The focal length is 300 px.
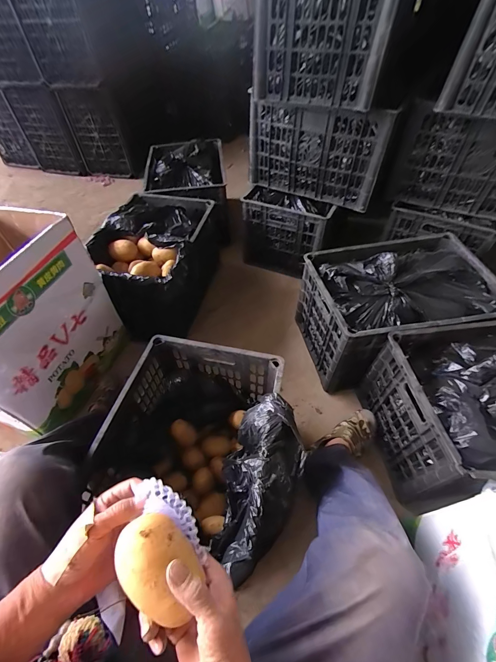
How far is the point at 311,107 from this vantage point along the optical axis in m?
0.922

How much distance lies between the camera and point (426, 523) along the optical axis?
2.055ft

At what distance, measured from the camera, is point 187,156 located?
1.393m

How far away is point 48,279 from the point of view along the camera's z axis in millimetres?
751

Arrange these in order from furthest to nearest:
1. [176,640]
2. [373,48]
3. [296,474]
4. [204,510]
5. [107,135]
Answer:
[107,135] → [373,48] → [204,510] → [296,474] → [176,640]

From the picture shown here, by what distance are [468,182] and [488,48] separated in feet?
1.078

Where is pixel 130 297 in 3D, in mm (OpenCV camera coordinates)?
(-400, -104, 1008)

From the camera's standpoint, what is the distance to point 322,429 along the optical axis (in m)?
0.888

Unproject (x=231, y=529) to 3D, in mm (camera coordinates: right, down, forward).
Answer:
(-32, 377, 534)

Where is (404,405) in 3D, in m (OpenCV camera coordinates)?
(0.367, 0.183, 0.731)

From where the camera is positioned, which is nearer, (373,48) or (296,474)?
(296,474)

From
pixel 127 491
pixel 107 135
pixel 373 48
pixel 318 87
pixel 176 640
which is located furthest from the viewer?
pixel 107 135

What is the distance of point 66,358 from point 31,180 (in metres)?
1.835

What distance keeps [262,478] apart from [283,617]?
8.22 inches

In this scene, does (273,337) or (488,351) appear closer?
(488,351)

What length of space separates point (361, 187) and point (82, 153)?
178.0cm

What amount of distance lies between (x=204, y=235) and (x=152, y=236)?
323mm

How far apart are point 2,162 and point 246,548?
2.805m

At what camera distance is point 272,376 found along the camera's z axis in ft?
2.326

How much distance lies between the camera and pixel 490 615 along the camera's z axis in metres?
0.359

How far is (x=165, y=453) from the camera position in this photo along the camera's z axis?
756 millimetres

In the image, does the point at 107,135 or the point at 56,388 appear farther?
the point at 107,135

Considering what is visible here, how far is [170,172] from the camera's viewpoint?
1.359m
